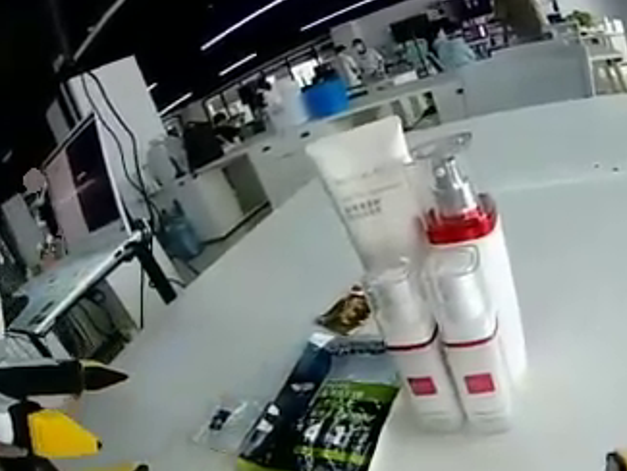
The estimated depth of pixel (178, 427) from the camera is 35.4 cm.
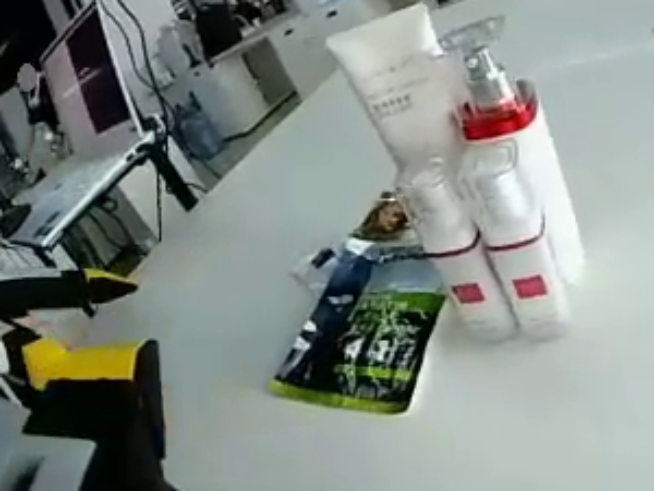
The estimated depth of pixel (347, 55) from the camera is 22.7 cm.
